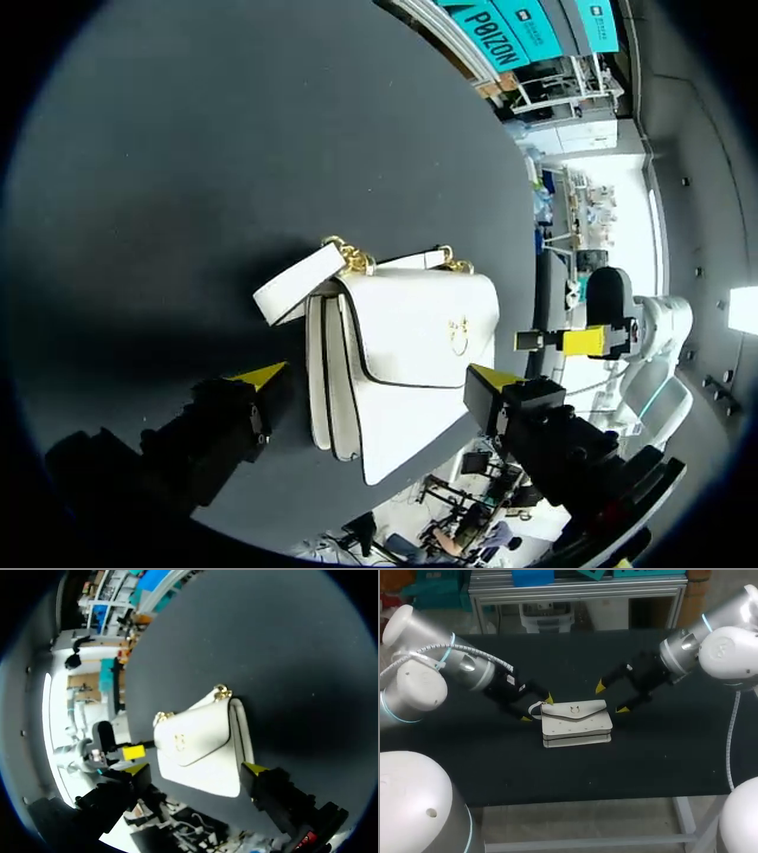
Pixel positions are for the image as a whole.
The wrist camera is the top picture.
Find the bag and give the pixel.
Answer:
(403, 356)

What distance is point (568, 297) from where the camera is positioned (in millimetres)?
1547

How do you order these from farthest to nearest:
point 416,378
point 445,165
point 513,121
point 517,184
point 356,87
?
point 513,121 > point 517,184 > point 445,165 > point 356,87 > point 416,378

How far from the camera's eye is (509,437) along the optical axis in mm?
63

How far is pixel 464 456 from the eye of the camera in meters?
1.437

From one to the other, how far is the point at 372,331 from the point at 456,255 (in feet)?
0.658

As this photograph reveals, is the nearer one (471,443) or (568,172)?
(471,443)

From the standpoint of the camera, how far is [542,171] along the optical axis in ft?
11.530

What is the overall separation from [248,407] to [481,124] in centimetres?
52.3

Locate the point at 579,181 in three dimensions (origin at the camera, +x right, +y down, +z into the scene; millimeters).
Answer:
(3851, -1917, 3355)

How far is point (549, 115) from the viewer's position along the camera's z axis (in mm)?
2419

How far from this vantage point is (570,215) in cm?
338.0

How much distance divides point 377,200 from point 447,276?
8.7 cm

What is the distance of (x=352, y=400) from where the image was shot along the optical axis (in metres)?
0.131

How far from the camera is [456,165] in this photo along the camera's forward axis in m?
0.299

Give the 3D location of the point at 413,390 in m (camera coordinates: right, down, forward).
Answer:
(0.022, 0.069, 0.148)

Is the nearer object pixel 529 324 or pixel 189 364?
pixel 189 364

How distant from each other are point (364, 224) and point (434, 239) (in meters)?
0.096
